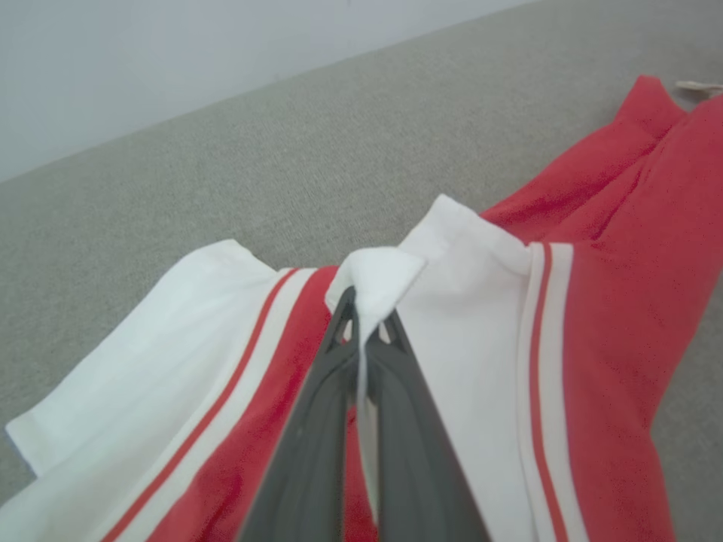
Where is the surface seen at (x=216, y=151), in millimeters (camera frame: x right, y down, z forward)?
(-105, -87, 269)

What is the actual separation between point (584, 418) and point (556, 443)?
0.045 feet

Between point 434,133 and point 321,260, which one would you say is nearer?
point 321,260

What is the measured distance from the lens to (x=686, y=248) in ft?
0.48

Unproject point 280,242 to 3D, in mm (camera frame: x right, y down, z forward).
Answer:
(-45, -16, 207)

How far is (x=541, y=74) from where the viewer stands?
0.915 ft

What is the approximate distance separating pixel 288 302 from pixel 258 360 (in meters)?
0.03

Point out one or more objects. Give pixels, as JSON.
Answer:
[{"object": "white cuff", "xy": [383, 273]}]

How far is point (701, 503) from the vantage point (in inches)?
5.07

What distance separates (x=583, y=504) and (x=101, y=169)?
0.35 meters

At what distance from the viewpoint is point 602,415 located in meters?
0.12

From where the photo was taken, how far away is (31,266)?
225mm

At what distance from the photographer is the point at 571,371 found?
0.433ft

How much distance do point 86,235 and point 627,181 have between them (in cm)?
31.1

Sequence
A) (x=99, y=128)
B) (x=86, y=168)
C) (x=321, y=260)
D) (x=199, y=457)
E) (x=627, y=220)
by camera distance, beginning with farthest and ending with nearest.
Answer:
(x=99, y=128) > (x=86, y=168) > (x=321, y=260) > (x=627, y=220) > (x=199, y=457)

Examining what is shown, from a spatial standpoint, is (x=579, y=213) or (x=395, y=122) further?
(x=395, y=122)

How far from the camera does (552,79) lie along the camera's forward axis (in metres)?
0.27

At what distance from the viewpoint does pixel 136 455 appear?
133mm
